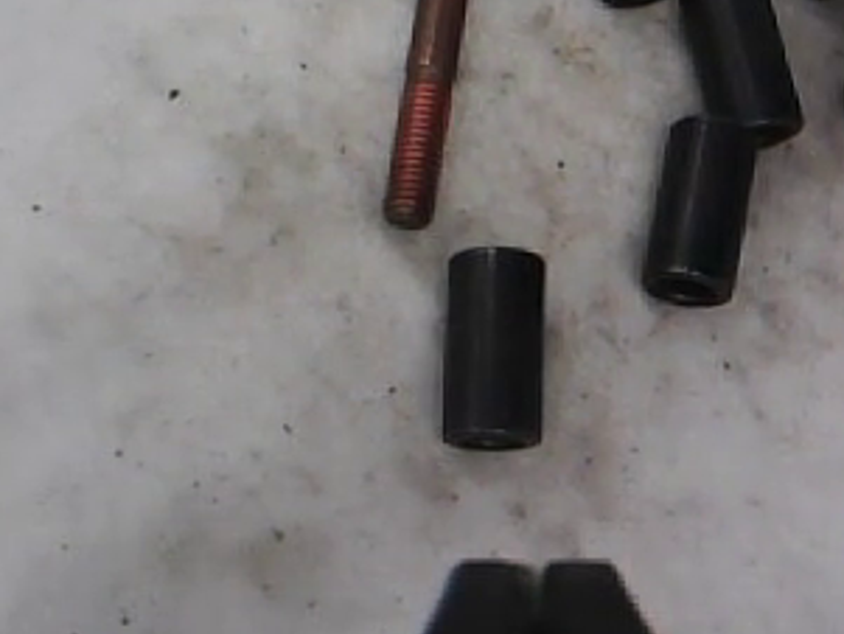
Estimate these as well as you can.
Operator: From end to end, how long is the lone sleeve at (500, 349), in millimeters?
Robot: around 35 millimeters
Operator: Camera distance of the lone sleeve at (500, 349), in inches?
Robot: Around 9.3 inches.
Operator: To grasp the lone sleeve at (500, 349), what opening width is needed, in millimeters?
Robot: 17 millimeters
